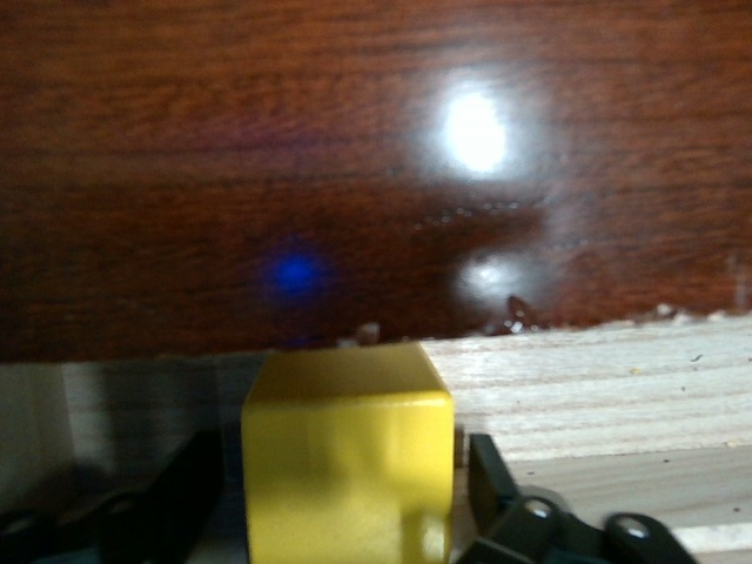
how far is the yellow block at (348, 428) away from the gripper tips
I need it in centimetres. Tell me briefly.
The distance separating the yellow block at (348, 428) from the fingertips is 7.1 cm.
